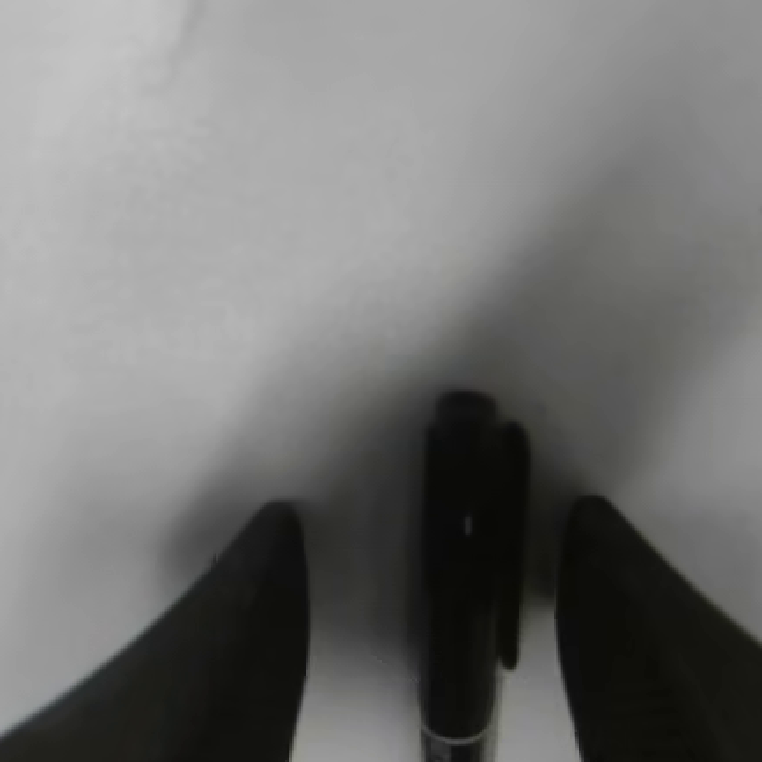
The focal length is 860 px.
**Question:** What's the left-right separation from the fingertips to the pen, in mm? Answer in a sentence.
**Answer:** Measured sideways from the fingers, the position of the pen is 3 mm right.

